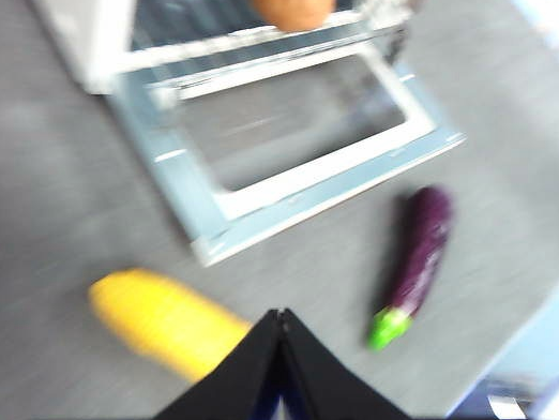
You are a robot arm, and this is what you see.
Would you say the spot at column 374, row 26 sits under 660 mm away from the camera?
Yes.
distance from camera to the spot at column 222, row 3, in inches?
It's roughly 18.3 in from the lens.
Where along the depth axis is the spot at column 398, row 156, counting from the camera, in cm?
I'd estimate 44.1 cm.
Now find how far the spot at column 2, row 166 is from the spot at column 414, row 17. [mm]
Somewhere around 515 mm.
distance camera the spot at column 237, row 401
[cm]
Somewhere near 8.3 cm.
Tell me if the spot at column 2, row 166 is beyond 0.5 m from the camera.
No.
